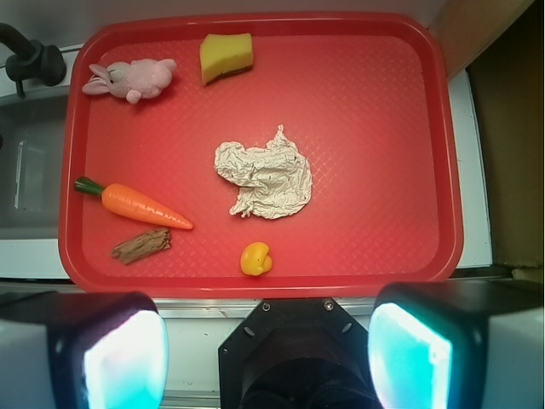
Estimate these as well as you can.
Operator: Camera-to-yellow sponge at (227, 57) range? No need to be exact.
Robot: 28 centimeters.
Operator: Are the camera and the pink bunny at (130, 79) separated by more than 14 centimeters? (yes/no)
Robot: Yes.
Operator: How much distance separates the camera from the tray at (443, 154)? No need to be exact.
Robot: 28 centimeters.
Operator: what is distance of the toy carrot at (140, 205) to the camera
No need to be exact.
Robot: 28 centimeters.
